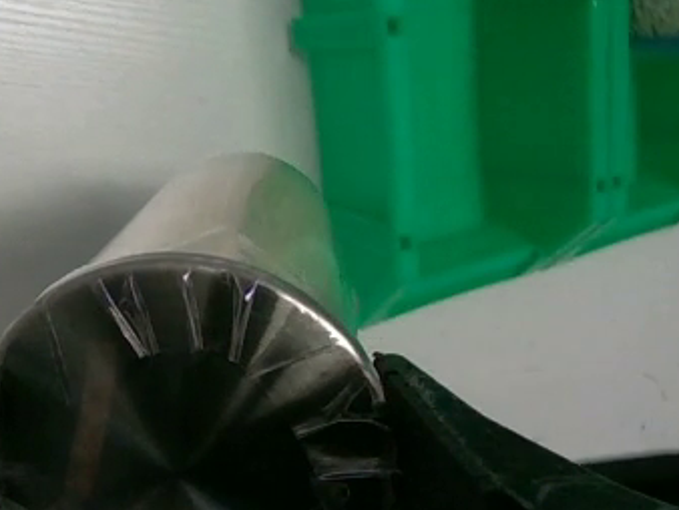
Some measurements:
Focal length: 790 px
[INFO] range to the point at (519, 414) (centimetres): 51.9
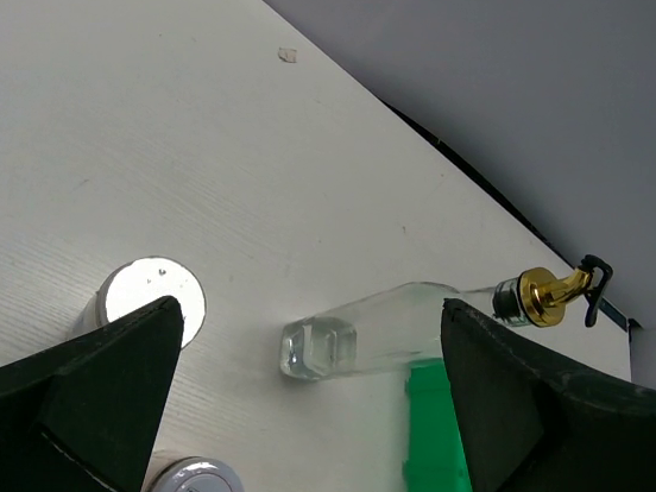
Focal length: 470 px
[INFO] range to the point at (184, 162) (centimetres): 46.4
